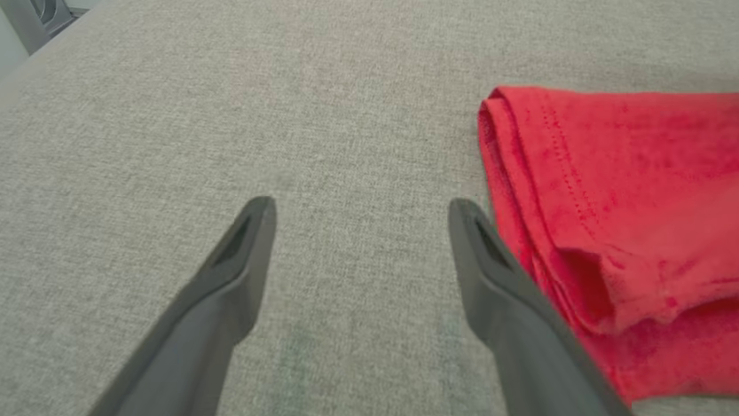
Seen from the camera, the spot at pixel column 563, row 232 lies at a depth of 145 mm.
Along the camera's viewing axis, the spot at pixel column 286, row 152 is 182 mm out.
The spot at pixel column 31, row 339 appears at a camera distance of 136 mm.
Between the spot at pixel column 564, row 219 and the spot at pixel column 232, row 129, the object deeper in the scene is the spot at pixel column 232, row 129.
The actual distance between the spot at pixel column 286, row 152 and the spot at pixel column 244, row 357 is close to 85 mm.
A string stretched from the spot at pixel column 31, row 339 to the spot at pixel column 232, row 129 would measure 108 mm.
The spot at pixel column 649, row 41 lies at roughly 235 mm from the camera.
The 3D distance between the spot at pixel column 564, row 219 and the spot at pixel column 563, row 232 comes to 6 mm.
